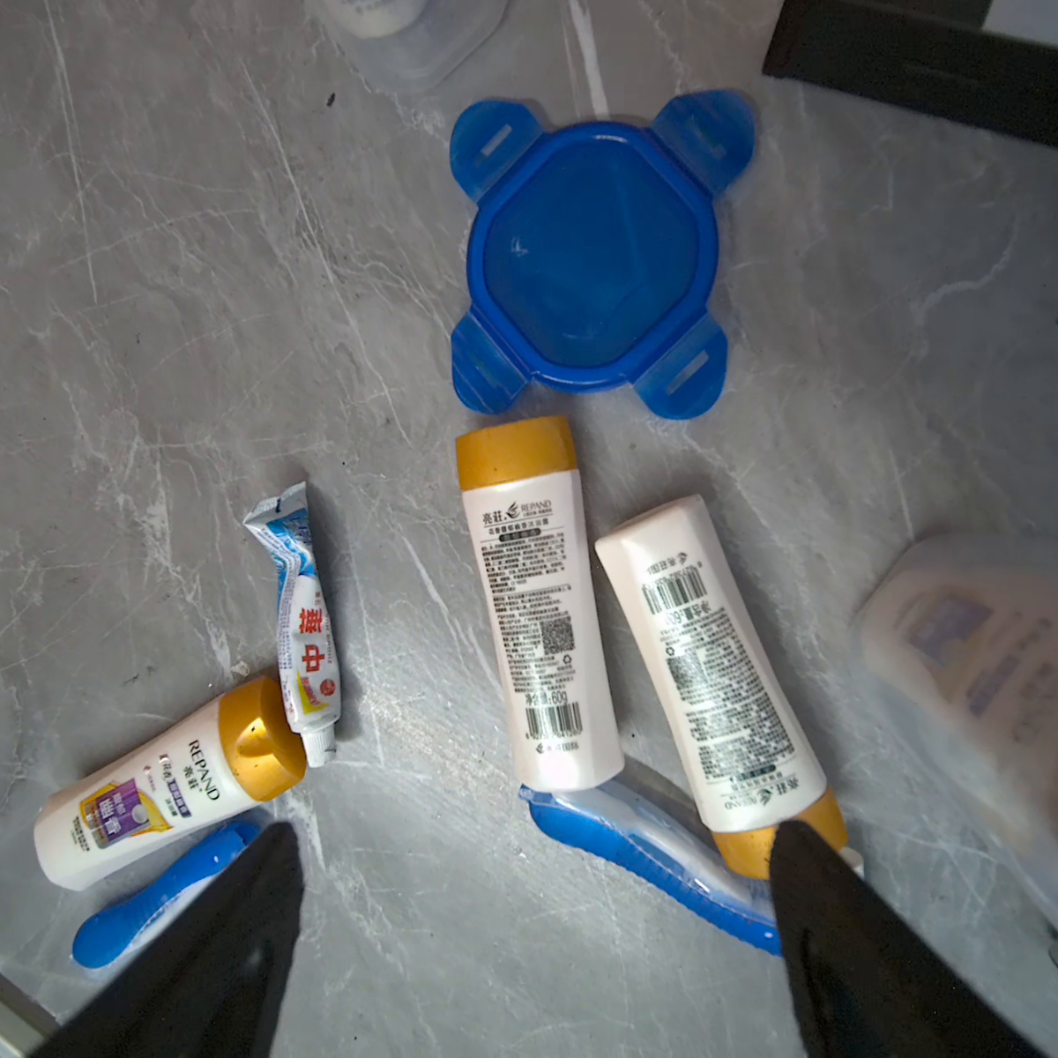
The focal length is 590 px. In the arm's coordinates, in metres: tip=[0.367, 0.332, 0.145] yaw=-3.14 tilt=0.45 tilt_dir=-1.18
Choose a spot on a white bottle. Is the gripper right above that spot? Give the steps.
White bottle: at (521, 490)
Spot straight below the gripper: (595, 662)
Gap right in the image ≈ -0.025 m
Gap up in the image ≈ 0.053 m
Image right, in the arm's axes = (cos(yaw), sin(yaw)) = (cos(-3.14), sin(-3.14)) = (-1.000, -0.002)
Image up, in the arm's axes = (-sin(yaw), cos(yaw)) = (0.002, -1.000)
Move = gap right × image right + gap up × image up = -0.025 × (-1.000, -0.002) + 0.053 × (0.002, -1.000) = (0.025, -0.053) m
Target = tip + move = (0.367, 0.332) + (0.025, -0.053) = (0.392, 0.279) m
Length of the move = √(0.025² + (-0.053)²) = 0.059 m
Lined up (within 0.02 m)? 0.059 ≥ 0.02, so no
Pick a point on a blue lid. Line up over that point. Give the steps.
Blue lid: at (592, 255)
Spot straight below the gripper: (595, 662)
Gap right in the image ≈ -0.003 m
Gap up in the image ≈ 0.129 m
Image right, in the arm's axes = (cos(yaw), sin(yaw)) = (cos(-3.14), sin(-3.14)) = (-1.000, -0.002)
Image up, in the arm's axes = (-sin(yaw), cos(yaw)) = (0.002, -1.000)
Move = gap right × image right + gap up × image up = -0.003 × (-1.000, -0.002) + 0.129 × (0.002, -1.000) = (0.003, -0.129) m
Target = tip + move = (0.367, 0.332) + (0.003, -0.129) = (0.370, 0.203) m
Length of the move = √(0.003² + (-0.129)²) = 0.129 m
Lined up before the move (within 0.02 m)? 0.129 ≥ 0.02, so no
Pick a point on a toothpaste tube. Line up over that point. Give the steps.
Toothpaste tube: at (309, 670)
Spot straight below the gripper: (595, 662)
Gap right in the image ≈ -0.109 m
Gap up in the image ≈ -0.012 m
Image right, in the arm's axes = (cos(yaw), sin(yaw)) = (cos(-3.14), sin(-3.14)) = (-1.000, -0.002)
Image up, in the arm's axes = (-sin(yaw), cos(yaw)) = (0.002, -1.000)
Move = gap right × image right + gap up × image up = -0.109 × (-1.000, -0.002) + (-0.012) × (0.002, -1.000) = (0.109, 0.012) m
Target = tip + move = (0.367, 0.332) + (0.109, 0.012) = (0.476, 0.344) m
Length of the move = √(0.109² + 0.012²) = 0.110 m
Lined up before the move (within 0.02 m)? 0.110 ≥ 0.02, so no
